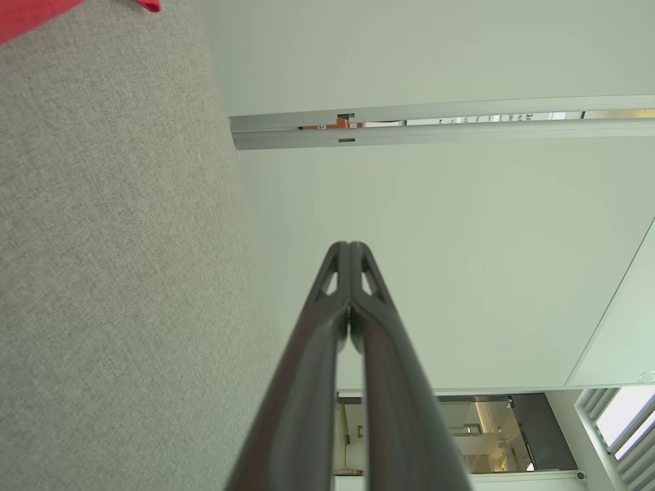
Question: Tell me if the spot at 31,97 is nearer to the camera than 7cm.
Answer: nope

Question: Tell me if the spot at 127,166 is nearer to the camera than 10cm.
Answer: nope

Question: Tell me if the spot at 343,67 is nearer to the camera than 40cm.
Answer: nope

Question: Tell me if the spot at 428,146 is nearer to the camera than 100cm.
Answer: yep

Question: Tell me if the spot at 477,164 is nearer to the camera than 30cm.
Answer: nope

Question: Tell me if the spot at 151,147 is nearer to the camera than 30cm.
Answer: yep

